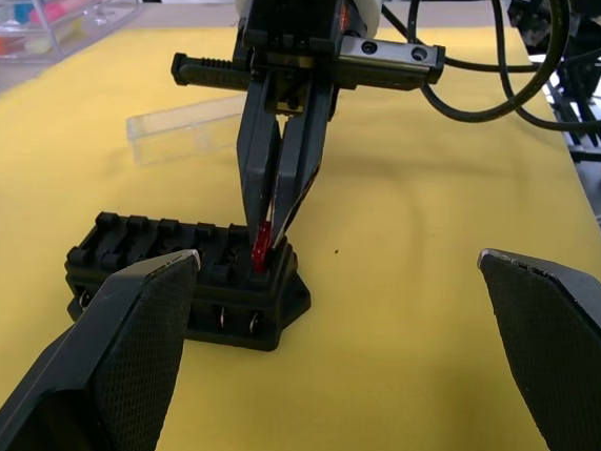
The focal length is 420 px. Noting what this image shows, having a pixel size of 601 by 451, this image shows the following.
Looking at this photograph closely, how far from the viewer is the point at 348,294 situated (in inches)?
7.24

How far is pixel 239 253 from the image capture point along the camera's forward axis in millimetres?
171

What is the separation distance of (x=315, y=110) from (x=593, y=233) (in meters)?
0.156

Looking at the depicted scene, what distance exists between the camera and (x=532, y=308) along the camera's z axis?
0.080m

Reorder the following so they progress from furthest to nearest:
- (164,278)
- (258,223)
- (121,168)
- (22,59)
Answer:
(22,59)
(121,168)
(258,223)
(164,278)

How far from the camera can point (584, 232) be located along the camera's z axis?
0.684ft

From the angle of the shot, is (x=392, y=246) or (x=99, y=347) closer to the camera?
(x=99, y=347)

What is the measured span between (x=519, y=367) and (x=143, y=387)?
2.89 inches

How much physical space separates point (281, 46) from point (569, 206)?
0.585 feet

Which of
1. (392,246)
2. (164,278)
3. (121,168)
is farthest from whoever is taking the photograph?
(121,168)

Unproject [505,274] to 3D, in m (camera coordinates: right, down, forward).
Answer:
(0.046, 0.011, 0.091)

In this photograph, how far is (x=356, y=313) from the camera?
0.577 feet

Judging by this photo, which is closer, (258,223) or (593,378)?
(593,378)

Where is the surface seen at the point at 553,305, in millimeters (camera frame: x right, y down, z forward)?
(46, 14, 74)

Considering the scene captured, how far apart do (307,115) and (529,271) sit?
0.111 metres

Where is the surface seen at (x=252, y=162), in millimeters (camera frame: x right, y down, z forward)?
(-19, -25, 162)

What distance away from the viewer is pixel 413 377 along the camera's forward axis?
0.149 metres

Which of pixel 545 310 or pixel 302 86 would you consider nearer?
pixel 545 310

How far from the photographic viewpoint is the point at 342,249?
0.206 metres

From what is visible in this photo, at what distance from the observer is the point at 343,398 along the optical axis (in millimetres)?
146

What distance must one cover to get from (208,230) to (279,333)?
5.2cm

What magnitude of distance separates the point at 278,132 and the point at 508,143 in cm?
18.3

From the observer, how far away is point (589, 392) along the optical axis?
6.4 centimetres
